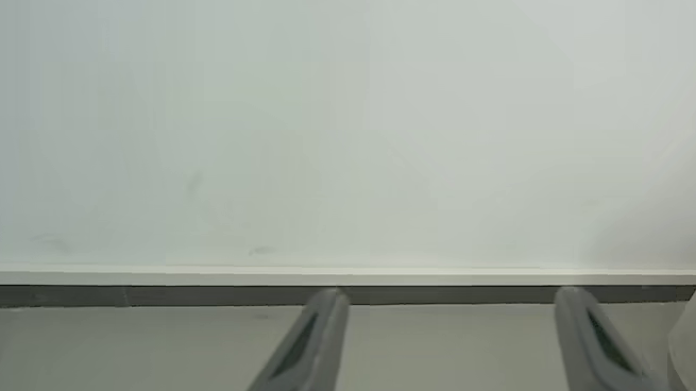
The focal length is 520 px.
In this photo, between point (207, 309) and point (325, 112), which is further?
point (207, 309)

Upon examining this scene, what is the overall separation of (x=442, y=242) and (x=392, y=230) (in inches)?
3.06

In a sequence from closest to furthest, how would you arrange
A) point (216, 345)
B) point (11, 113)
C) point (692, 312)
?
point (692, 312), point (11, 113), point (216, 345)

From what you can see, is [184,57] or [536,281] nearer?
[184,57]

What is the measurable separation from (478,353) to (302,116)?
0.404 m

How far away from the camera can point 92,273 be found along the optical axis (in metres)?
0.722

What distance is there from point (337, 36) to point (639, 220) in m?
0.515

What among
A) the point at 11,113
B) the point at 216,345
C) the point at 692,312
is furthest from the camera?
the point at 216,345

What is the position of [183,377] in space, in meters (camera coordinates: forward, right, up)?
(0.661, -0.203, -0.228)

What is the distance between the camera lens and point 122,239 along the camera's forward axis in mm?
711

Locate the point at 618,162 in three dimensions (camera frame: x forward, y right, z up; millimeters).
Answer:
(680, 374, 50)

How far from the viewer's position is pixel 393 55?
602mm

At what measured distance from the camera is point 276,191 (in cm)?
68.5

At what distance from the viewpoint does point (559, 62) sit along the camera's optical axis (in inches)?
23.99

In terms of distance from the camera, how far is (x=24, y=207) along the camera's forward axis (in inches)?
26.86

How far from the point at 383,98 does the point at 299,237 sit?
0.223m

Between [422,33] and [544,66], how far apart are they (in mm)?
154

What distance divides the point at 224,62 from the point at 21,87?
0.687 feet

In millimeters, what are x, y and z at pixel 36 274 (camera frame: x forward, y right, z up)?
(718, -392, -104)

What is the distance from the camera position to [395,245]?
738 millimetres

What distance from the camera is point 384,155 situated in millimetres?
665

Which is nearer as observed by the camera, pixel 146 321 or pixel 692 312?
pixel 692 312

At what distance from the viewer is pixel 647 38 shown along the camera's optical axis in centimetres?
59.5
